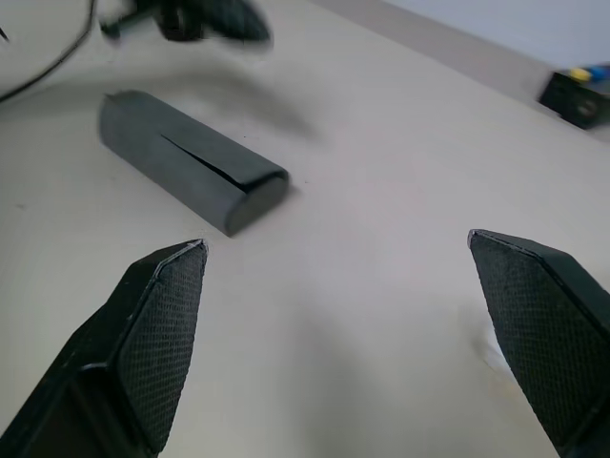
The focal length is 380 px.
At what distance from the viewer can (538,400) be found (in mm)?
72

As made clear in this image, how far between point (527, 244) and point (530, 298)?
1.3cm

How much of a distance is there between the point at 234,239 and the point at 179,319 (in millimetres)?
177

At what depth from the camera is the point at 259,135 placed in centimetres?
34.3

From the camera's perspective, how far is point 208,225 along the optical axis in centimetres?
26.2

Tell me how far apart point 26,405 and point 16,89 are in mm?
419

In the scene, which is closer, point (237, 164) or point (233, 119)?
point (237, 164)

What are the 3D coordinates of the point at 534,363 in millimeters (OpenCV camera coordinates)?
(45, 26, 73)

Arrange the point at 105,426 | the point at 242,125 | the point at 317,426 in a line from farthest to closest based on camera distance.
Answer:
the point at 242,125, the point at 317,426, the point at 105,426

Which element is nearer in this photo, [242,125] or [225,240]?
[225,240]

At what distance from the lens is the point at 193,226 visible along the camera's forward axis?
10.23 inches

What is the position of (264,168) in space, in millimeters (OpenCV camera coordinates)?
(-26, -41, 260)

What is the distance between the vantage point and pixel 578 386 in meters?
0.062

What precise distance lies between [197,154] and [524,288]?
0.748ft

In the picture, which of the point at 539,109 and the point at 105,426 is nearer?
the point at 105,426

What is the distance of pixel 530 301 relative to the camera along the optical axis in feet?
0.244

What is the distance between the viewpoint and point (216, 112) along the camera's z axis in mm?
366

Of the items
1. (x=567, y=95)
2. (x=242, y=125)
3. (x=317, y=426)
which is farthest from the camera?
(x=567, y=95)

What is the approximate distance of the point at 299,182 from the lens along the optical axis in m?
0.303

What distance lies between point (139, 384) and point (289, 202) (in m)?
0.230

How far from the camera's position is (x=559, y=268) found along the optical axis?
0.070 meters

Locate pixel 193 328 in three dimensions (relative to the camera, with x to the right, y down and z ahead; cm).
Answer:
(-2.5, 2.3, 8.8)

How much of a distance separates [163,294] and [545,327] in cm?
7.2
